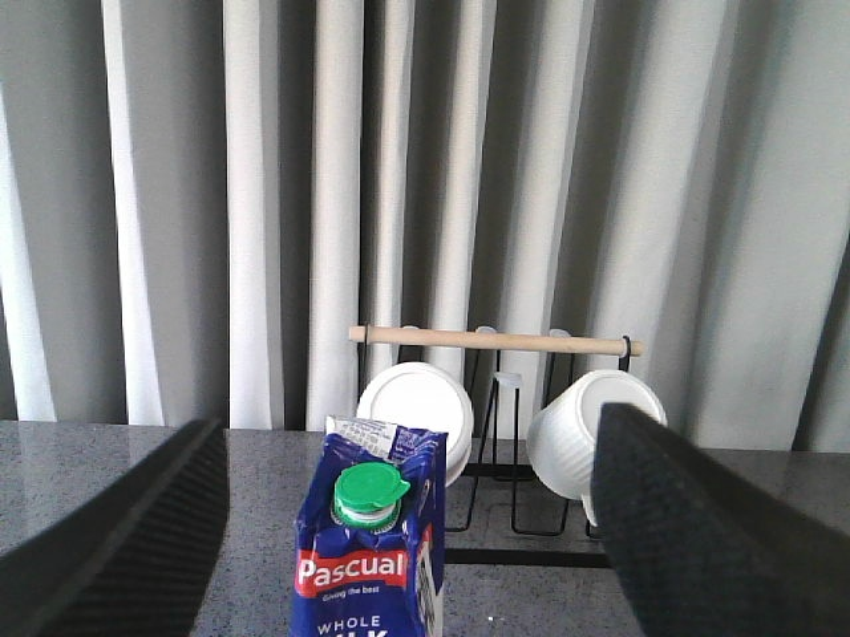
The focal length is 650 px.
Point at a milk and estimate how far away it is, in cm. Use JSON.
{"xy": [373, 544], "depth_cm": 28.3}
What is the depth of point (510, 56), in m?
0.603
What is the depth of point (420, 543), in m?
0.284
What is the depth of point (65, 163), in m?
0.632
